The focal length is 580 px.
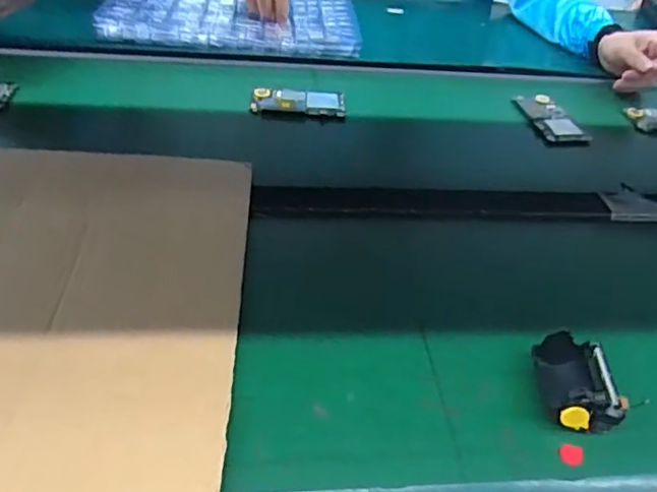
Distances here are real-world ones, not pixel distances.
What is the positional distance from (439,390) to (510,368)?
64 mm

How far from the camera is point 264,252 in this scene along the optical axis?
0.561 metres

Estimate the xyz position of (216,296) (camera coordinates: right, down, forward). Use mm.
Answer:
(-98, 44, 508)

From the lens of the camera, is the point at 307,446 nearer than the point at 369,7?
Yes

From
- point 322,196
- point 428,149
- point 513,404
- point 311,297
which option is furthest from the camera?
point 428,149

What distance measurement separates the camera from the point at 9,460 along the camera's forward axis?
1.250 ft

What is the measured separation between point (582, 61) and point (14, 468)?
0.997m

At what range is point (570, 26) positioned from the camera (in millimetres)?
1000

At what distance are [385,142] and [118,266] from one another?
424 mm

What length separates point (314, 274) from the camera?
1.814 feet

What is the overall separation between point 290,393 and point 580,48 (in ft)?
2.746

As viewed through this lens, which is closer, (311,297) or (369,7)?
(311,297)

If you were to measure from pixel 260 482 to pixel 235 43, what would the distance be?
653 millimetres

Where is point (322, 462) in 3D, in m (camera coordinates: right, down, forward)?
(-0.004, 0.154, 0.418)

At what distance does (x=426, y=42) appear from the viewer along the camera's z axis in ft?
3.566

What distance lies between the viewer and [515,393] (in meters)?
0.464

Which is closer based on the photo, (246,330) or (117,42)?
(246,330)

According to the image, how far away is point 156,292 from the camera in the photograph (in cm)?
50.4

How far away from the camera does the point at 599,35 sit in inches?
37.47

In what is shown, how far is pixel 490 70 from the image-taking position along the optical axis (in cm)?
92.4

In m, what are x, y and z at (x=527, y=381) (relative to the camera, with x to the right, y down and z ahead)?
(0.160, 0.110, 0.471)

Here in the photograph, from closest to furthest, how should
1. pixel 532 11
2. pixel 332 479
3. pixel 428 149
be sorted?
pixel 332 479 → pixel 428 149 → pixel 532 11

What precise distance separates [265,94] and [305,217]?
25.2 centimetres
